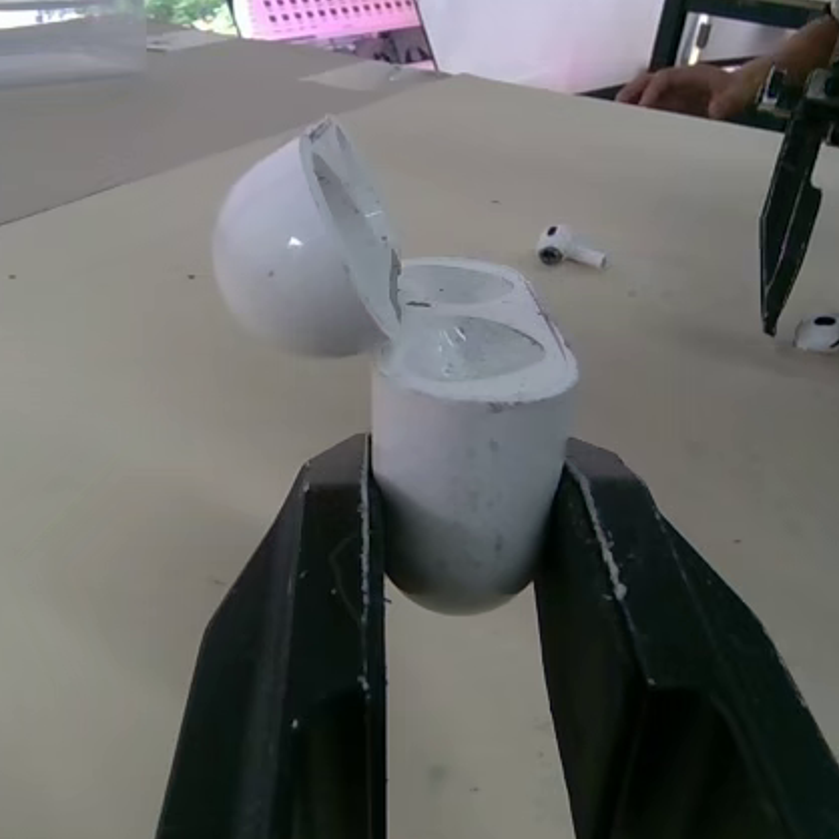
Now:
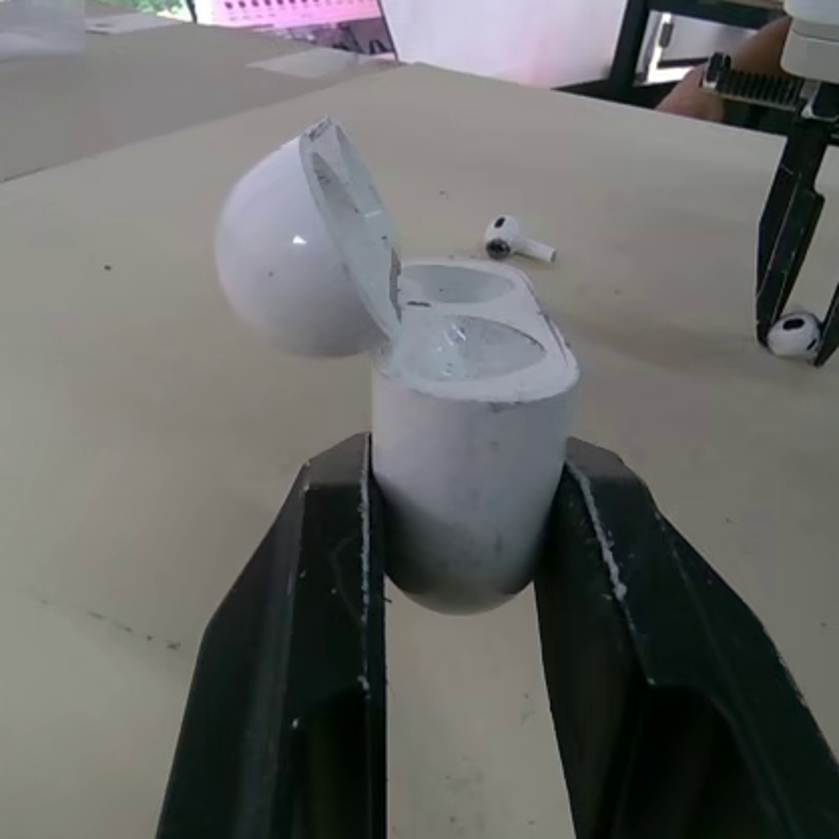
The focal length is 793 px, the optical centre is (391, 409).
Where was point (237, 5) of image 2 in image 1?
[281, 18]
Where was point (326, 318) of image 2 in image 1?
moved
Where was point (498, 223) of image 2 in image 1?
[551, 232]
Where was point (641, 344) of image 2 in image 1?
[688, 344]
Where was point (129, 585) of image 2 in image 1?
[237, 558]
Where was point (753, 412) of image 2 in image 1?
[797, 408]
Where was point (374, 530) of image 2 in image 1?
on the gripper
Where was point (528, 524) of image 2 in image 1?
on the gripper
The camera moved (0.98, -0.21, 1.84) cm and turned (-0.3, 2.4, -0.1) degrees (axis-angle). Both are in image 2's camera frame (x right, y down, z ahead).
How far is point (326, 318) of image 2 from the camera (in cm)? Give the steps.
Match in image 1: it moved, so can't triangulate
Estimated depth ≈ 6.8 cm
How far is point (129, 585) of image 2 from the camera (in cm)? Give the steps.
Match in image 1: (237, 558)
Lens distortion: small
With the camera's turn undone = (237, 558) rotated by (0.3, -2.4, 0.1) degrees = (202, 555)
Disparity in x = 202 - 129 = 73 px
Pixels from centre = 202 - 391 = -189 px
Depth = (focal length * move right - pixels from centre * move ahead) / disparity = (793 * 0.98 - (-189) * 1.84) / 73 = (777.14 - (-347.76)) / 73 = 1124.9 / 73 = 15.4 cm
